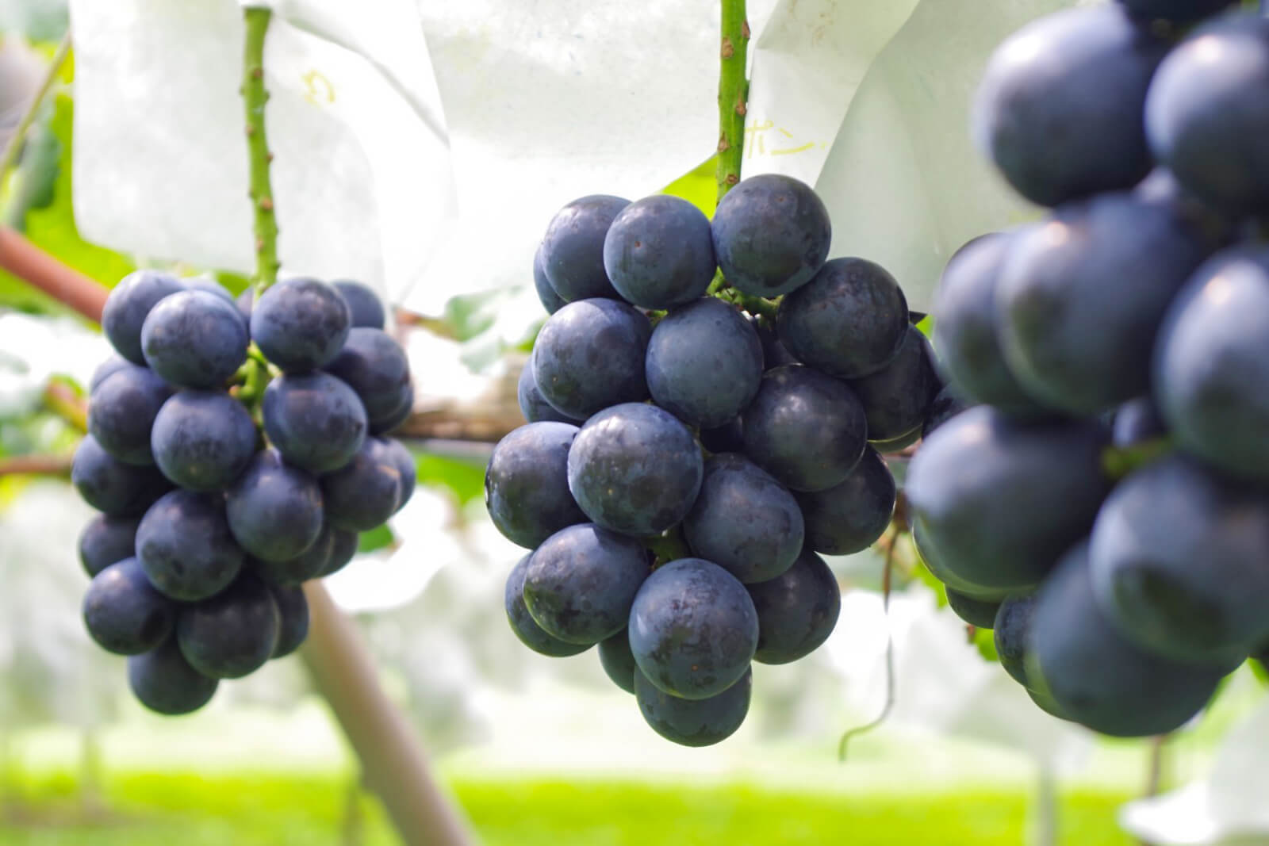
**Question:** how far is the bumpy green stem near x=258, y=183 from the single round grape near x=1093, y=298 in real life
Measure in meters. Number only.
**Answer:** 0.306

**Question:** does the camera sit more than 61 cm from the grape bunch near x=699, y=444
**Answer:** no

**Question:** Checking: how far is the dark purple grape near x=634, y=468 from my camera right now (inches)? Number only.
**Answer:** 13.2

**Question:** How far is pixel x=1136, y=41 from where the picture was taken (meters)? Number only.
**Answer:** 0.265

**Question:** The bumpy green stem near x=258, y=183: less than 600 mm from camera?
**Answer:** yes

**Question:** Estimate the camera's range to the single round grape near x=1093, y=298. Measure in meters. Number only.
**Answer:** 0.250

